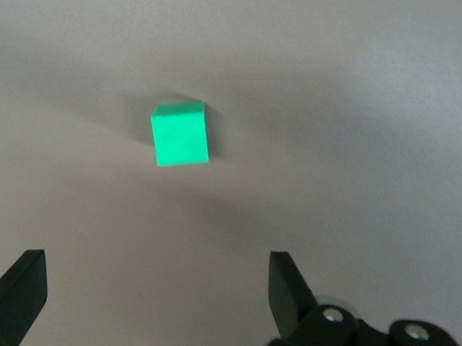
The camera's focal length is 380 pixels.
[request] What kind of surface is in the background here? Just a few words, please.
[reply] A plain, greyish surface
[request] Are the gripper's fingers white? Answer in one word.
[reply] Black
[request] I'm curious how wide the green cube seen at (179, 137) is. Use meters. Number only.
[reply] 0.035
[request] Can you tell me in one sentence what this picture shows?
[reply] A bright green cube sits on a plain greyish surface, with the black fingers of a gripper visible at the bottom of the view.
